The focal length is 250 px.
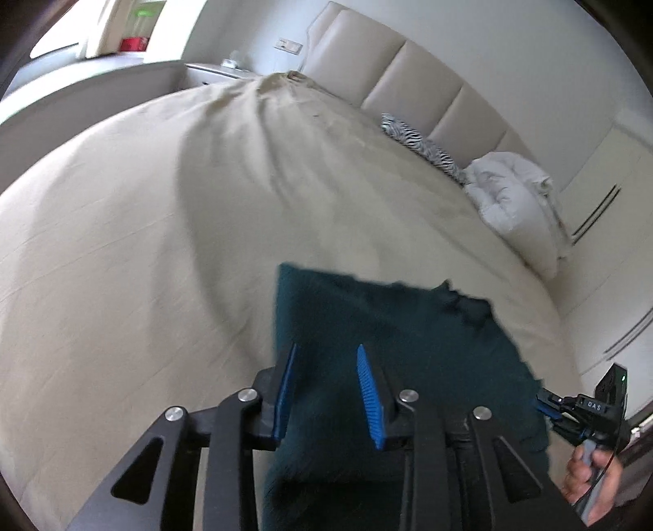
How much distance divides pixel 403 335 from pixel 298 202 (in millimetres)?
186

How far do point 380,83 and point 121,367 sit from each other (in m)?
1.637

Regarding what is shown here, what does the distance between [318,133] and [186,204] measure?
1.371 ft

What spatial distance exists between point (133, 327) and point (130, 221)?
0.301 ft

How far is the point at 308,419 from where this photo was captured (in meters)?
0.114

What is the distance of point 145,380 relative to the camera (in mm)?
103

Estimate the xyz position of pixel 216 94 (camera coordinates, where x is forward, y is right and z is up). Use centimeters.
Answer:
(39.9, -24.2, 41.6)

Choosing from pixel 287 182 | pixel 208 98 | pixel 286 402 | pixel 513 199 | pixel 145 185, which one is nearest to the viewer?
pixel 286 402

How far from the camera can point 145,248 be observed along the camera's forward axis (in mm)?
147

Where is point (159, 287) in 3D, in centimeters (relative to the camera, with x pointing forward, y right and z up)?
(13.9, -10.8, -0.3)

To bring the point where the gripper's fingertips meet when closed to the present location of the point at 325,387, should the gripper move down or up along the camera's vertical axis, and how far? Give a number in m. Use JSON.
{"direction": "down", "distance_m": 0.023}

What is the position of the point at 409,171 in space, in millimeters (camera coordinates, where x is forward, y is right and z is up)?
(717, 269, 354)

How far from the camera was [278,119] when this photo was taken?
0.439 meters

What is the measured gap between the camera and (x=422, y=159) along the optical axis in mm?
1090

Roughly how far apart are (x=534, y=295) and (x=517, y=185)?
1.645ft

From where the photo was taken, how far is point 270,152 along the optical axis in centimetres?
32.2

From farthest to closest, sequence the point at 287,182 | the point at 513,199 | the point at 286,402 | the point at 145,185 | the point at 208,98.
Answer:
the point at 513,199, the point at 208,98, the point at 287,182, the point at 145,185, the point at 286,402

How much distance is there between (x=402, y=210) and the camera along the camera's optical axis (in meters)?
0.435

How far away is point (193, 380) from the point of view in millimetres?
119

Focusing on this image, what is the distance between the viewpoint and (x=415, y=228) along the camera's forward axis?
1.357ft

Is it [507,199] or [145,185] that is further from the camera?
[507,199]

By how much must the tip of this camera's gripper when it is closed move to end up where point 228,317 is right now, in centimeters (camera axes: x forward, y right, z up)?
(2.5, -6.4, 1.2)

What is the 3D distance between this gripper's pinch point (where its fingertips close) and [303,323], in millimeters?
27

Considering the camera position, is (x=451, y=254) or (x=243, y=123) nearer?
(x=243, y=123)

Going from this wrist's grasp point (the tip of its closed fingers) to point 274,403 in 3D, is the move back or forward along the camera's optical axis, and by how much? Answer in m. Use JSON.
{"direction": "back", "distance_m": 0.057}

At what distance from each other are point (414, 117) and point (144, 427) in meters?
1.678

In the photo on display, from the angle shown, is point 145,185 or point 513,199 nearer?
point 145,185
